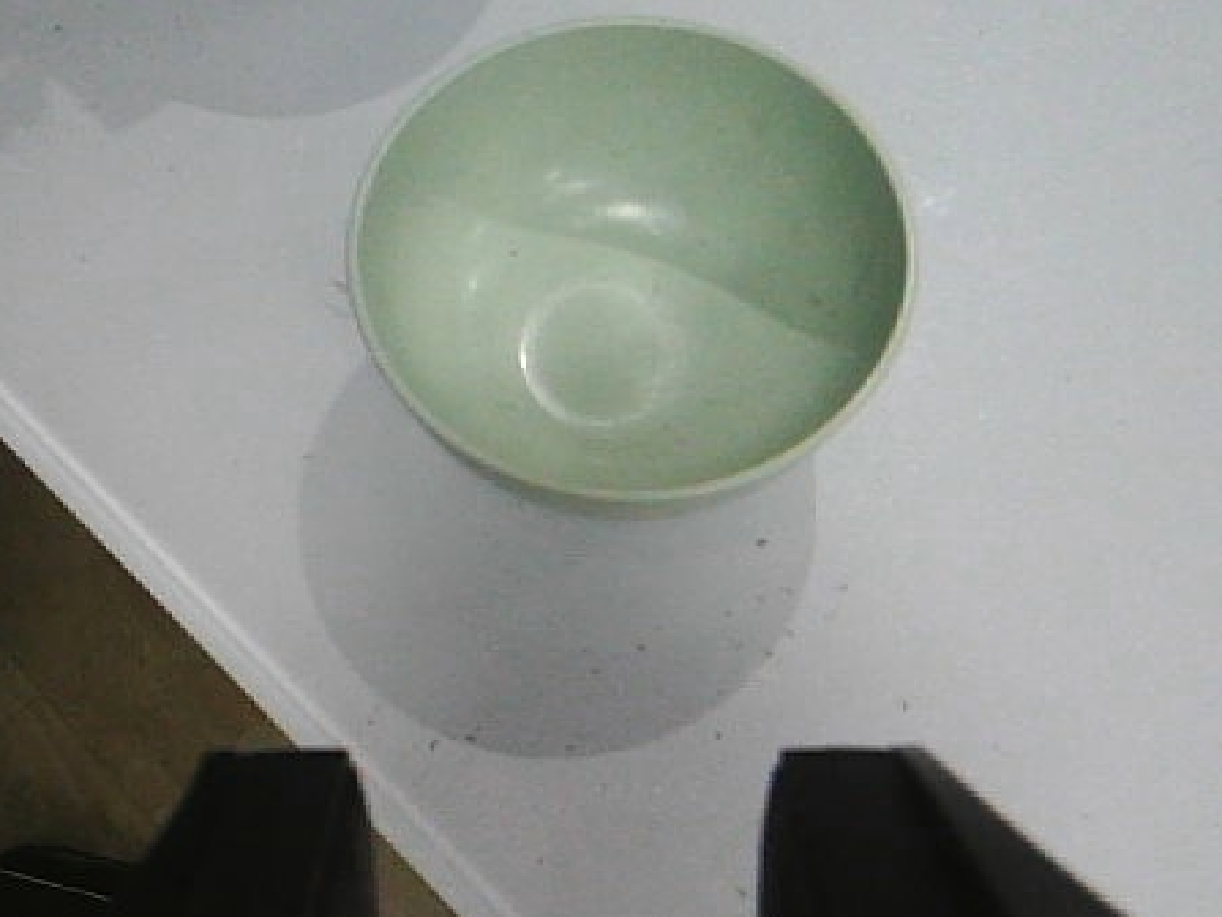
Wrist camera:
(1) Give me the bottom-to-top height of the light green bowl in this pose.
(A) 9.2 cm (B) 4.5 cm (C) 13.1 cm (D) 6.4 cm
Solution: D
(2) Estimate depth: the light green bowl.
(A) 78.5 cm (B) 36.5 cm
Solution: B
